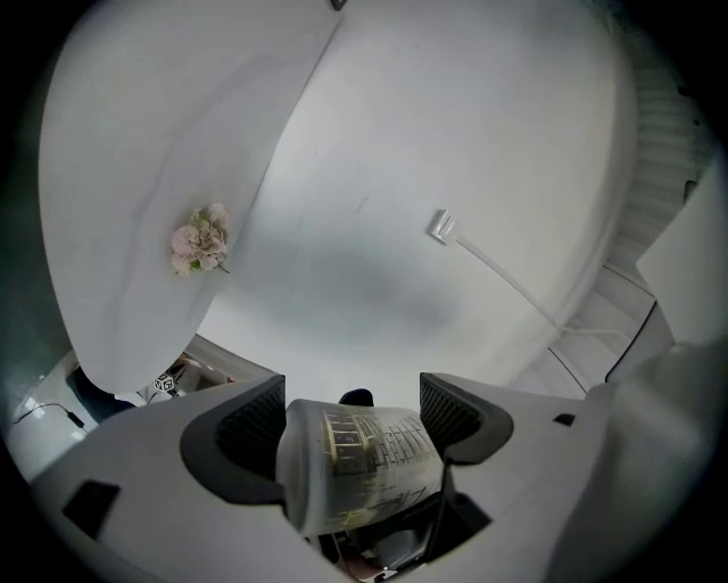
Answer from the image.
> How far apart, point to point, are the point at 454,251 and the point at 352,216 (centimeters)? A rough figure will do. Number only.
36
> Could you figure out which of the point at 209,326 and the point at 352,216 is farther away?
point at 209,326
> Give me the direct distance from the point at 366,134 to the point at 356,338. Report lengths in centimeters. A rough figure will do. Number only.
73
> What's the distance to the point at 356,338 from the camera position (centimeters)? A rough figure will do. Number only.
72
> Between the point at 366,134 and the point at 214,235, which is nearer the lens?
point at 214,235
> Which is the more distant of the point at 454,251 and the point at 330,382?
point at 330,382
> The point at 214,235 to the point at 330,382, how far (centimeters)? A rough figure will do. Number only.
87
